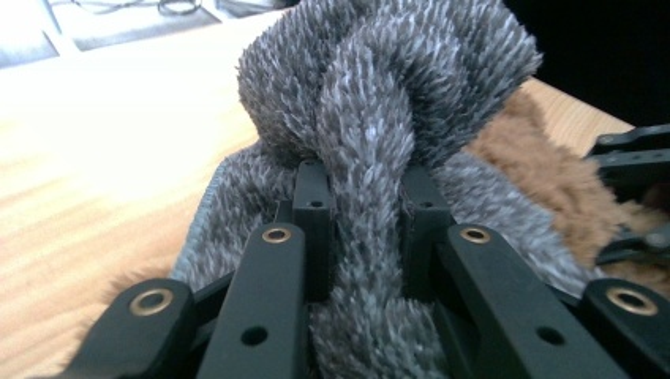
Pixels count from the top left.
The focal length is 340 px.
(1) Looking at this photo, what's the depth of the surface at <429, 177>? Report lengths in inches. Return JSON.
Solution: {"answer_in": 3.8}
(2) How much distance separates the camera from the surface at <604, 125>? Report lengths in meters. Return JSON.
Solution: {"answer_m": 0.400}
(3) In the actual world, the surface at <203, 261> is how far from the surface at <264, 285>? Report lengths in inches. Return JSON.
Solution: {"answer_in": 1.9}
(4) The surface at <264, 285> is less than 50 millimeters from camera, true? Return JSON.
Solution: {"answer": false}
